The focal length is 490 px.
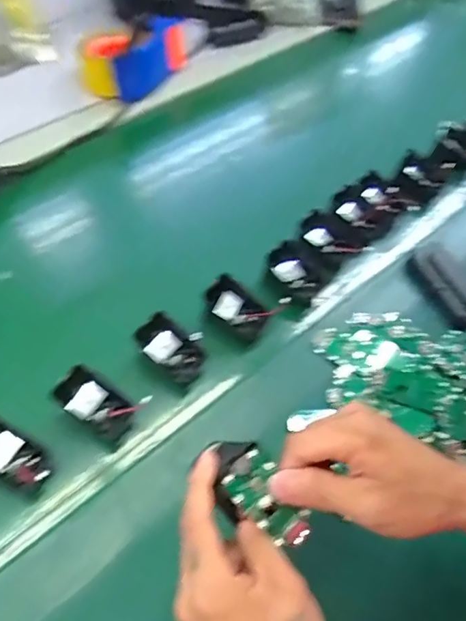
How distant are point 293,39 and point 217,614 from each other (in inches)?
37.97

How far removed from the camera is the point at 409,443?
0.300m

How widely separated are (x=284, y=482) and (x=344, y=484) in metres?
0.036

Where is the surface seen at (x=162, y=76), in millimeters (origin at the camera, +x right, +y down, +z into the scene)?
(-106, -349, 748)

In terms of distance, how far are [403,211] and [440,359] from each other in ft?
0.686

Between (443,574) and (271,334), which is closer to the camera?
(443,574)

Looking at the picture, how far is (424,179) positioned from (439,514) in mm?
490

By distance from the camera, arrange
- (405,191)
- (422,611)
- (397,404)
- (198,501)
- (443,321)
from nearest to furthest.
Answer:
(198,501), (422,611), (397,404), (443,321), (405,191)

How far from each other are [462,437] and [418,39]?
1.081m

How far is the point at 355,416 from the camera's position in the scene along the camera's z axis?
0.298 metres

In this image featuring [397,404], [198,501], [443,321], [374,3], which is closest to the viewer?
[198,501]

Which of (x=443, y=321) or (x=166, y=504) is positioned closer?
(x=166, y=504)

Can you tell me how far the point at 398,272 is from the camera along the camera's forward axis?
1.825 feet

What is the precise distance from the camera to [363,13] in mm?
1049

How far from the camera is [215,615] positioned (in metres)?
0.249

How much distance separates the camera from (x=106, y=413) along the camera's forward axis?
0.434 meters

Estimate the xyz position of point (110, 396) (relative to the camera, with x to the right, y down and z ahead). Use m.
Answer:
(-0.112, 0.079, 0.440)

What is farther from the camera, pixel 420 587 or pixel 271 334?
pixel 271 334

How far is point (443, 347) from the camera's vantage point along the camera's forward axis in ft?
1.687

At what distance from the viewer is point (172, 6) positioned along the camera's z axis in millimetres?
877

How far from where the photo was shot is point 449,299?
1.777 feet

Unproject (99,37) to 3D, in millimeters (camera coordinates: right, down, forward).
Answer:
(-201, -409, 751)

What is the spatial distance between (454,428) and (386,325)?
0.122 metres
